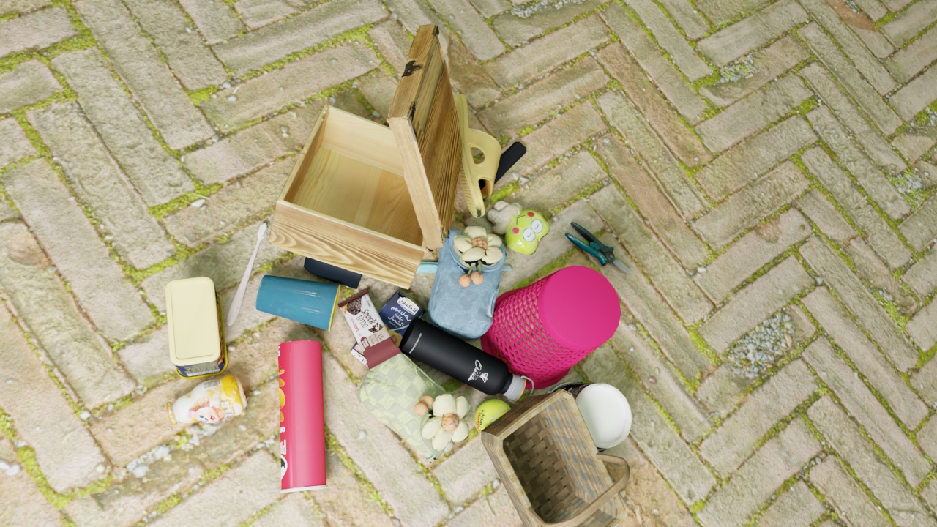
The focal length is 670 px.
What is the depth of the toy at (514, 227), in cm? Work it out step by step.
Edge pixels: (487, 210), (538, 245)
True size across the line of sight ~ 11.3 cm
Size in the image = sqrt((538 - 487)**2 + (245 - 210)**2) = 62 px
Distance = focal length * true size / size in the image = 670 * 11.3 / 62 = 122.1 cm
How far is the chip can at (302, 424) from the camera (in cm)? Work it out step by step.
Edge pixels: (298, 340), (304, 490)
True size across the line of sight ~ 23.0 cm
Size in the image = sqrt((304 - 298)**2 + (490 - 340)**2) = 150 px
Distance = focal length * true size / size in the image = 670 * 23.0 / 150 = 102.7 cm
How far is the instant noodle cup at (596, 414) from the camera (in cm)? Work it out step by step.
Edge pixels: (566, 383), (619, 444)
True size across the line of sight ~ 13.5 cm
Size in the image = sqrt((619 - 566)**2 + (444 - 383)**2) = 81 px
Distance = focal length * true size / size in the image = 670 * 13.5 / 81 = 111.7 cm
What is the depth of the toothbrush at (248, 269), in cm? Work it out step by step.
Edge pixels: (264, 222), (228, 326)
True size across the line of sight ~ 17.9 cm
Size in the image = sqrt((264 - 228)**2 + (326 - 222)**2) = 110 px
Distance = focal length * true size / size in the image = 670 * 17.9 / 110 = 109.0 cm
